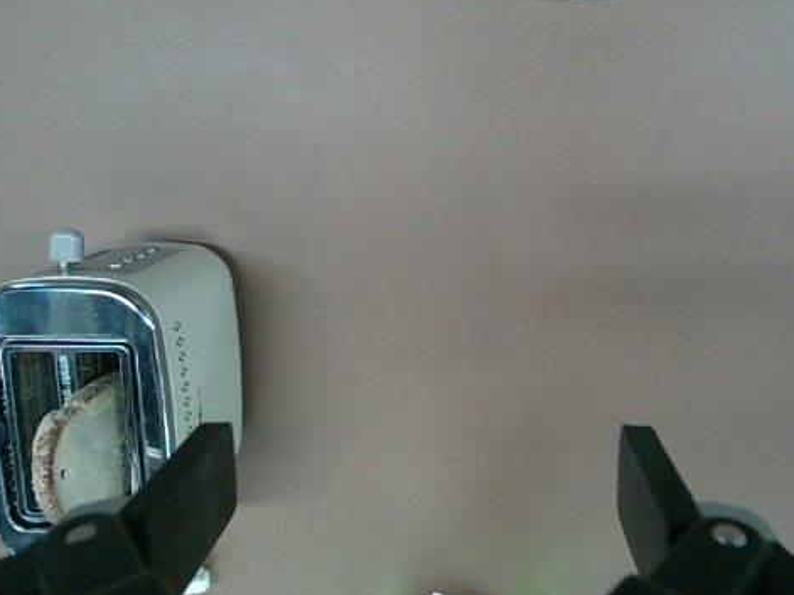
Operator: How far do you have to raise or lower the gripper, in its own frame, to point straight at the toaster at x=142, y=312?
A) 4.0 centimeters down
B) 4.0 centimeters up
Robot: A) 4.0 centimeters down
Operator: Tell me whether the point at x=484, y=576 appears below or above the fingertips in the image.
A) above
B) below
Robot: B) below
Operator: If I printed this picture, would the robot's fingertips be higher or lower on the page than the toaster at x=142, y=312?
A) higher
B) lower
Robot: B) lower
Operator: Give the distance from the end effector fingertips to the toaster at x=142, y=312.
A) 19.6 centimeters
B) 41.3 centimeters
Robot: B) 41.3 centimeters
